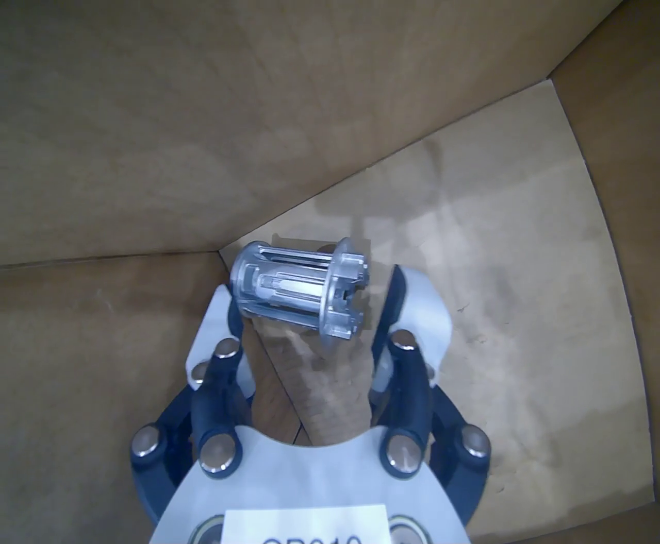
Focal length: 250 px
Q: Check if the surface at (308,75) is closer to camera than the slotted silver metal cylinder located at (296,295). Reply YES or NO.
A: YES
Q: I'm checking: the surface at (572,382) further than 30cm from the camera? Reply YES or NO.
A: NO
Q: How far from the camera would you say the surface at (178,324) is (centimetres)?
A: 12.3cm
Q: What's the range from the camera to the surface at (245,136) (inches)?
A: 2.9in
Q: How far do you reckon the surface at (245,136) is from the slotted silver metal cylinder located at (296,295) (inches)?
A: 2.6in
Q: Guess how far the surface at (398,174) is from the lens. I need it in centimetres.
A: 14.7cm
